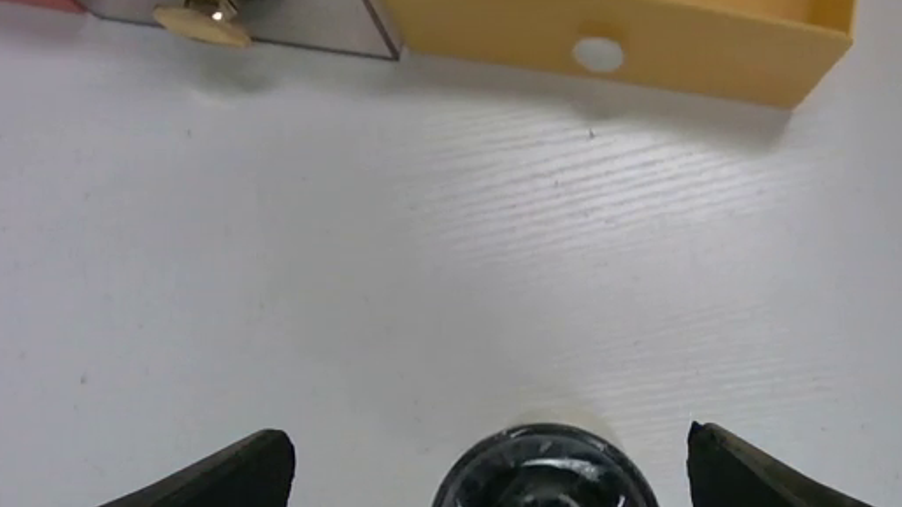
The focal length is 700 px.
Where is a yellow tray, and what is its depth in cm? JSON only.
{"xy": [725, 11], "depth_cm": 24.5}
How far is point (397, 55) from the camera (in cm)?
32.3
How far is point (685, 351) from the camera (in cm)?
30.9
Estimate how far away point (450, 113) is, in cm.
32.3
